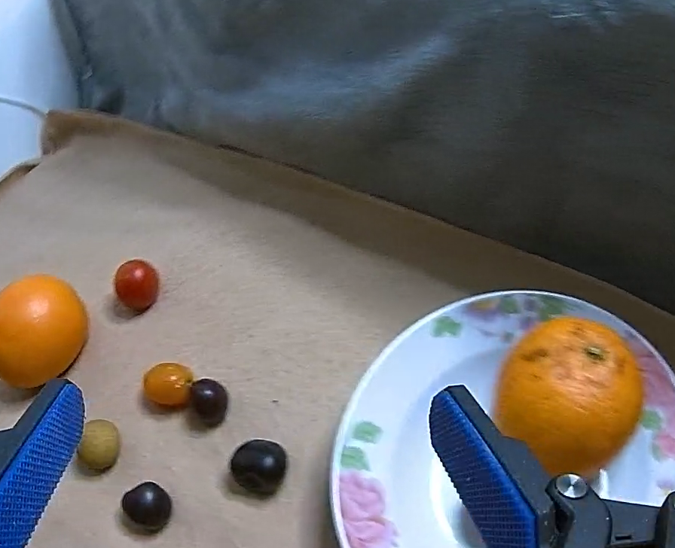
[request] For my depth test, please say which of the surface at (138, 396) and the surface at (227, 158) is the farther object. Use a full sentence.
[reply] Between the surface at (227, 158) and the surface at (138, 396), the one that lies farther from the camera is the surface at (227, 158).
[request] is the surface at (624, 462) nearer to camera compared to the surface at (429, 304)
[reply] yes
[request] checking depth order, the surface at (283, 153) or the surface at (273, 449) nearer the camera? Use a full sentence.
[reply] Weighing the surface at (283, 153) against the surface at (273, 449) for camera distance, the nearer is the surface at (273, 449).
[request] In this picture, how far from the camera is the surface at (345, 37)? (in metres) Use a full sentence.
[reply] In camera coordinates, the surface at (345, 37) has a depth of 0.225 m.
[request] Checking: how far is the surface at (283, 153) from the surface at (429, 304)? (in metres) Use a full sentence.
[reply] The segment joining the surface at (283, 153) and the surface at (429, 304) has a length of 0.139 m.
